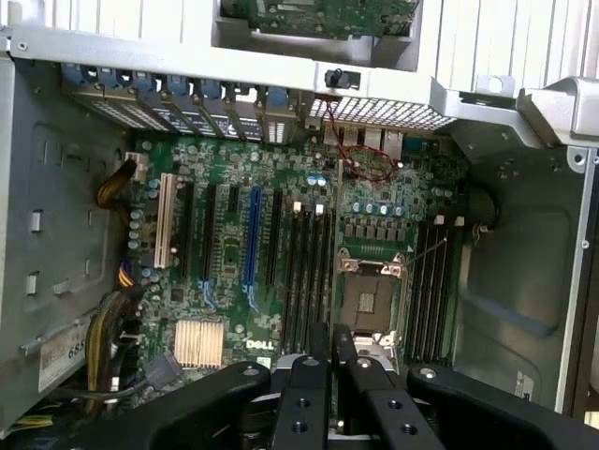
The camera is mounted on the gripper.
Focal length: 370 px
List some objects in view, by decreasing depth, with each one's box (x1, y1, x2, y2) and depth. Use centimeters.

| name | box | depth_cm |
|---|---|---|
| green motherboard | [128, 132, 469, 380] | 35.2 |
| metal computer case | [0, 26, 599, 429] | 28.0 |
| black cable bundle | [95, 159, 137, 225] | 27.7 |
| black cable bundle | [86, 291, 133, 412] | 26.8 |

